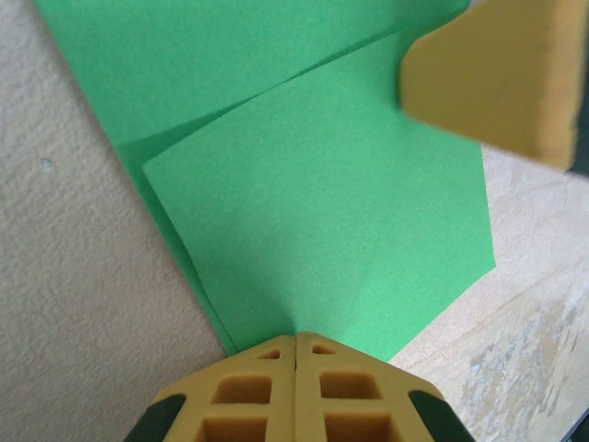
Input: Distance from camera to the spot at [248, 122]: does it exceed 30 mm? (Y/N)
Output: Y
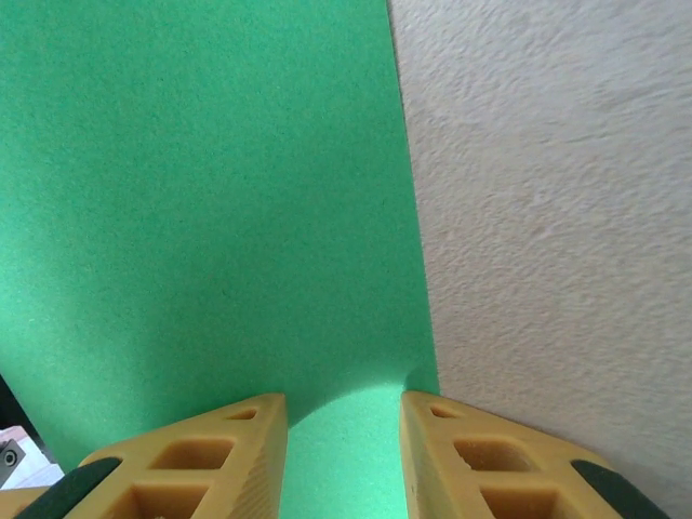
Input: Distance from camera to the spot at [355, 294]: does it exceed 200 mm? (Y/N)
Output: N
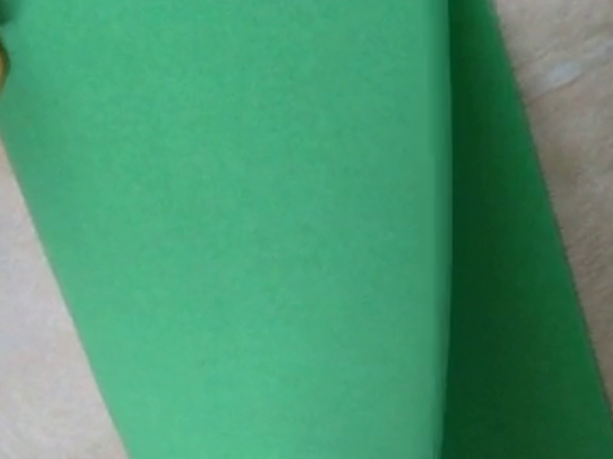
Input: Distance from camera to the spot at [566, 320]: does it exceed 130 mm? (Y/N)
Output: N
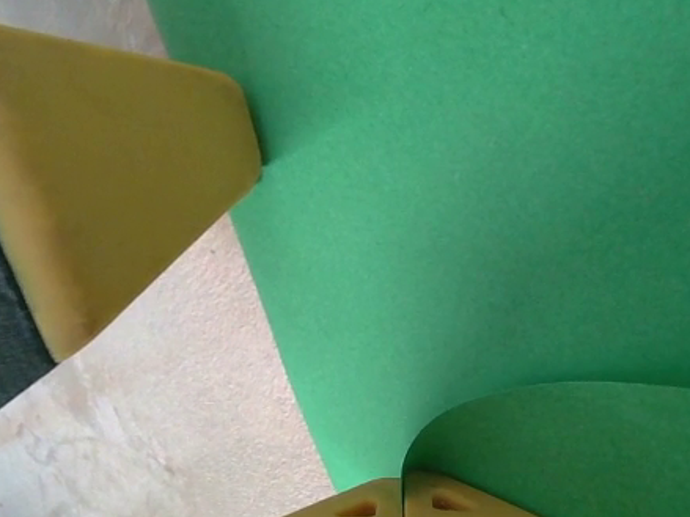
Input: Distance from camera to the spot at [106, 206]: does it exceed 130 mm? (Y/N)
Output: N
